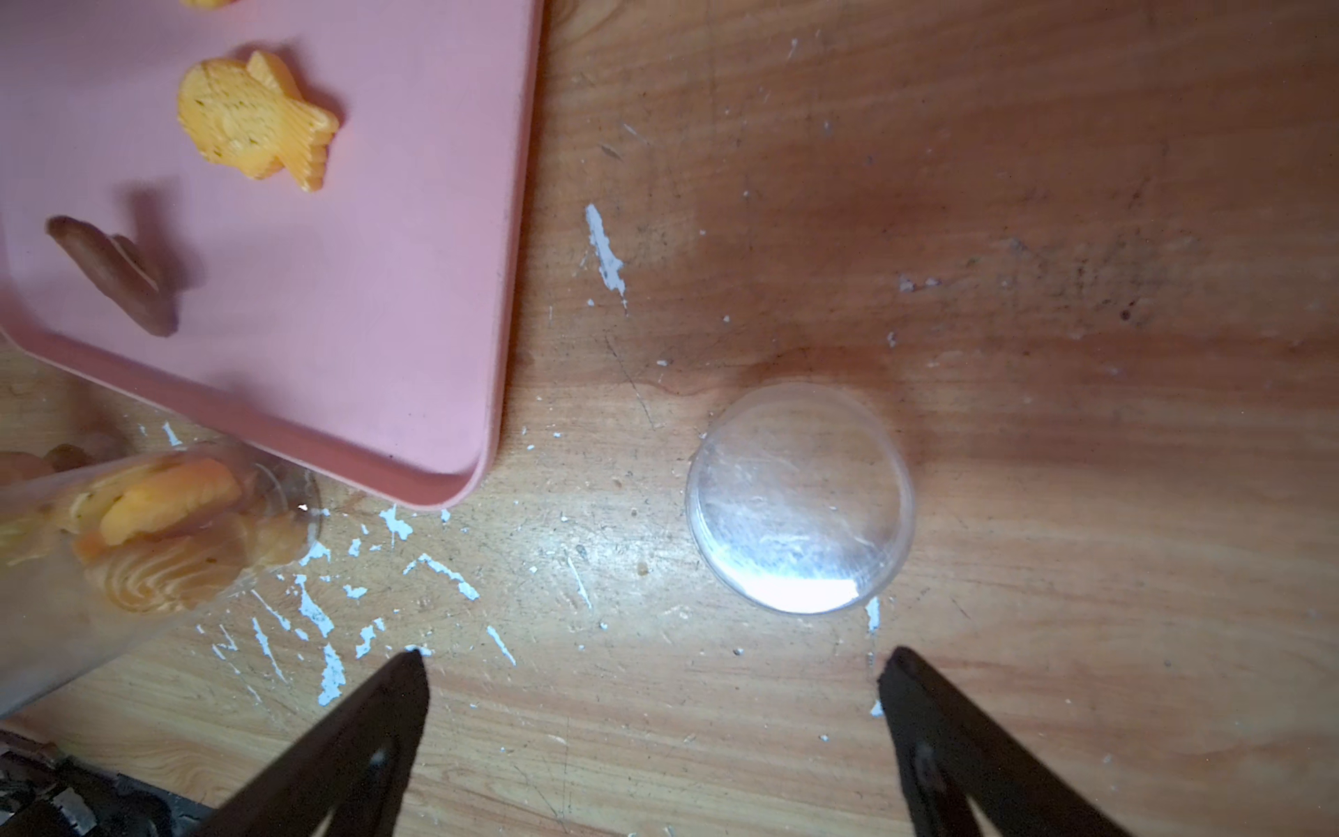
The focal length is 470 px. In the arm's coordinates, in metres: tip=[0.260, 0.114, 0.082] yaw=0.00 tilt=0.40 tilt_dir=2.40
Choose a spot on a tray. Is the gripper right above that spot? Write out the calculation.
Tray: at (337, 347)
Spot straight below the gripper: (710, 549)
Offset right in the image ≈ -0.160 m
Offset up in the image ≈ 0.053 m
Image right, in the arm's axes = (cos(yaw), sin(yaw)) = (cos(0.00), sin(0.00)) = (1.000, 0.000)
Image up, in the arm's axes = (-sin(yaw), cos(yaw)) = (0.000, 1.000)
Move = offset right * image right + offset up * image up = -0.160 * (1.000, 0.000) + 0.053 * (0.000, 1.000) = (-0.160, 0.053) m
New position = tip + move = (0.260, 0.114) + (-0.160, 0.053) = (0.100, 0.167) m
Distance to move = sqrt((-0.160)^2 + 0.053^2) = 0.169 m
Lined up (within 0.02 m)? 0.169 >= 0.02, so no
